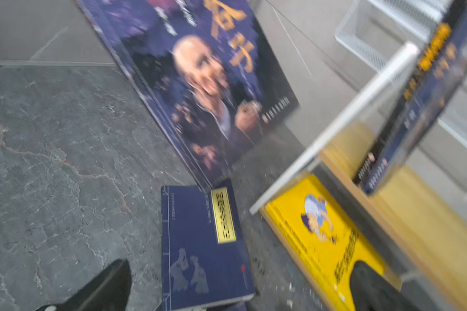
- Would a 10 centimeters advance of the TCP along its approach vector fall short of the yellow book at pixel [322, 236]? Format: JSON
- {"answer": true}
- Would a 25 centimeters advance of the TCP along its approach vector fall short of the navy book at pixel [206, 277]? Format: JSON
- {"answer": false}
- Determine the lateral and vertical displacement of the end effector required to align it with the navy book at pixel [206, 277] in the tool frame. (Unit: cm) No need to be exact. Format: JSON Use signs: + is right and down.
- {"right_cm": -5, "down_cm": 22}
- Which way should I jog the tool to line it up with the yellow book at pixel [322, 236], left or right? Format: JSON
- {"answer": "right"}
